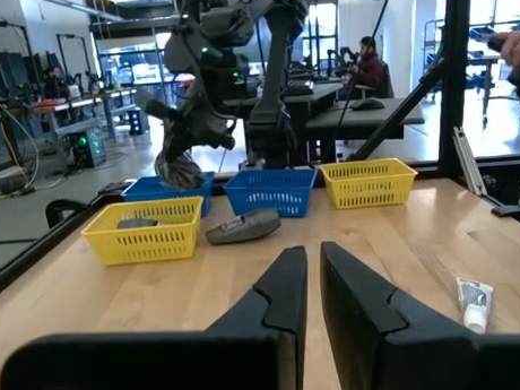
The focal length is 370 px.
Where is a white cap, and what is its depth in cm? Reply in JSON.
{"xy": [474, 315], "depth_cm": 33.0}
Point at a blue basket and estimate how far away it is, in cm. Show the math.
Pixel: (251, 192)
Opposite edges: (226, 193), (310, 193)
Size in the image = 310 - 226 = 84 px
Real size ~ 14.3 cm
Depth = focal length * real size / size in the image = 370 * 14.3 / 84 = 63.0 cm
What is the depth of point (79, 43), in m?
4.242
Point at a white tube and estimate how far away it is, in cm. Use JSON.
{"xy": [474, 292], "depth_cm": 37.7}
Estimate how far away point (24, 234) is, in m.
2.397
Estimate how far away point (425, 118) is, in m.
0.939
